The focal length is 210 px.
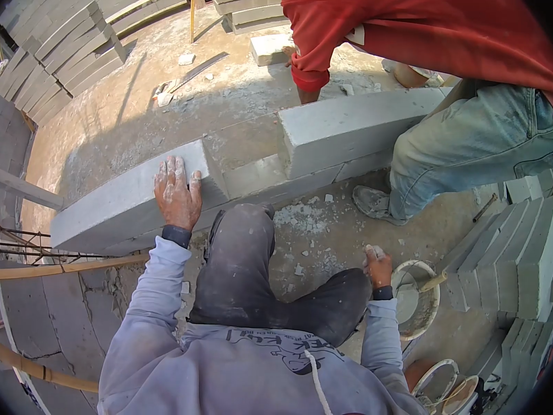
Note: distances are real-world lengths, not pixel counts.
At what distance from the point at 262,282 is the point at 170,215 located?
22.8cm

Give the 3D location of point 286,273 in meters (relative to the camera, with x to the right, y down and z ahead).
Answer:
(0.039, 0.243, 0.760)

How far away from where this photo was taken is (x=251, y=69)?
0.93 metres

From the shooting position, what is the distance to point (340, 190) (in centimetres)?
82.2

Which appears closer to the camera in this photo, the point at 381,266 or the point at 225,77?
the point at 381,266

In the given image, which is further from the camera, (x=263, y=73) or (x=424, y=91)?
(x=263, y=73)

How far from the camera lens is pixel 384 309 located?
0.38 m

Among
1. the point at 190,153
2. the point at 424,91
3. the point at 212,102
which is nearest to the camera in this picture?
the point at 190,153

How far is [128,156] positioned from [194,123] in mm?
369

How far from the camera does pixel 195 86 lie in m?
0.91

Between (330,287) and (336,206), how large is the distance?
1.202ft

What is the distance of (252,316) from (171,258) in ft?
0.67

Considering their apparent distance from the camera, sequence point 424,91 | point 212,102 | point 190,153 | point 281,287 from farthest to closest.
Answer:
point 212,102
point 281,287
point 424,91
point 190,153

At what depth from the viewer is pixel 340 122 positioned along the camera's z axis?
435 millimetres

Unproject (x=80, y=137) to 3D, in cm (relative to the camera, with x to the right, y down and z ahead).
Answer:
(-119.3, -43.4, 83.6)

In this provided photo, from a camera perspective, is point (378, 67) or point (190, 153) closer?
point (190, 153)

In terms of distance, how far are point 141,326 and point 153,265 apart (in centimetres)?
12.5

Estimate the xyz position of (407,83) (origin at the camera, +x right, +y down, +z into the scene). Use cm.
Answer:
(73.2, -67.6, 86.0)

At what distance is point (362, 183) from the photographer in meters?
0.85

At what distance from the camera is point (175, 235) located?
0.36m

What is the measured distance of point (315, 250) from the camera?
78.5 centimetres

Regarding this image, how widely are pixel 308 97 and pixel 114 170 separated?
3.079 ft

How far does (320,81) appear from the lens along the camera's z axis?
0.52 m
